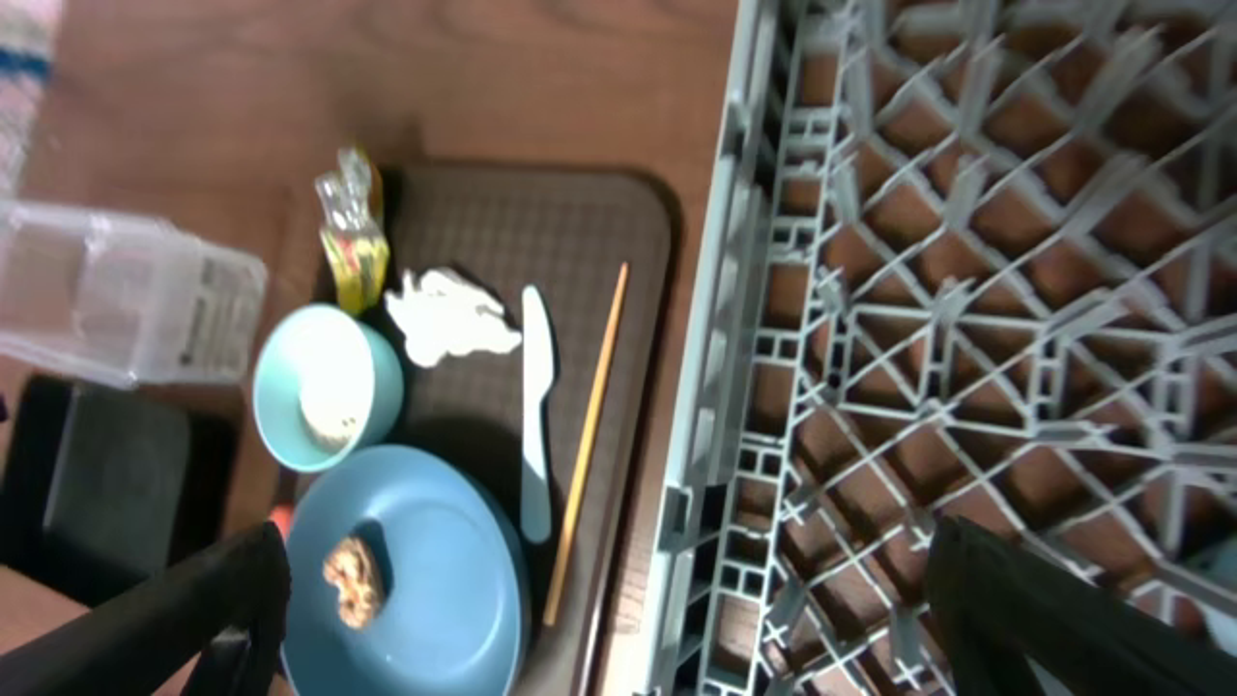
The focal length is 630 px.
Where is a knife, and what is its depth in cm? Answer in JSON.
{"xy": [538, 341], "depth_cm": 43.2}
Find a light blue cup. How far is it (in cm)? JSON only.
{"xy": [319, 339], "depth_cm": 48.6}
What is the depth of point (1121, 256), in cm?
30.7
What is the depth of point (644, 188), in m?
0.417
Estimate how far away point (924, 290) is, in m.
0.337
